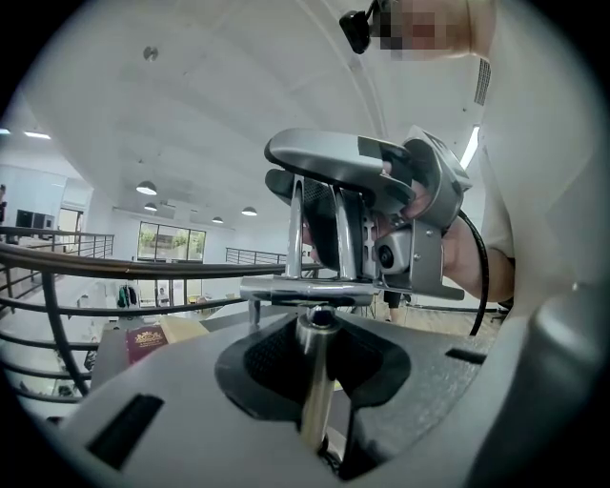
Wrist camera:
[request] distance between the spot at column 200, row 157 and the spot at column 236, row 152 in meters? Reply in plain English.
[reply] Straight-line distance, the spot at column 200, row 157 to the spot at column 236, row 152: 1.15 meters.
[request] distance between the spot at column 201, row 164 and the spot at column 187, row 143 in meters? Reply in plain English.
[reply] Straight-line distance, the spot at column 201, row 164 to the spot at column 187, row 143: 0.91 meters.
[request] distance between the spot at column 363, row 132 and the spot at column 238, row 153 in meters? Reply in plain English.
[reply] Straight-line distance, the spot at column 363, row 132 to the spot at column 238, row 153: 3.15 meters.
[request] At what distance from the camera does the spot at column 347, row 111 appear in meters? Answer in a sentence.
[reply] The spot at column 347, row 111 sits 2.05 meters from the camera.
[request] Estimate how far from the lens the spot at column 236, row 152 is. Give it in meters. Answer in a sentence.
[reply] From the lens, the spot at column 236, row 152 is about 3.27 meters away.
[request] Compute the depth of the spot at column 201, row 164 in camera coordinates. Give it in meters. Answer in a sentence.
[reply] Seen from the camera, the spot at column 201, row 164 lies at a depth of 3.46 meters.
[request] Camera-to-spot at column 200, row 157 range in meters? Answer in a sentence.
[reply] The range from the camera to the spot at column 200, row 157 is 3.20 meters.
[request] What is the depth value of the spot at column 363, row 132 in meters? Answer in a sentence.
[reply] Relative to the camera, the spot at column 363, row 132 sits at a depth of 2.49 meters.
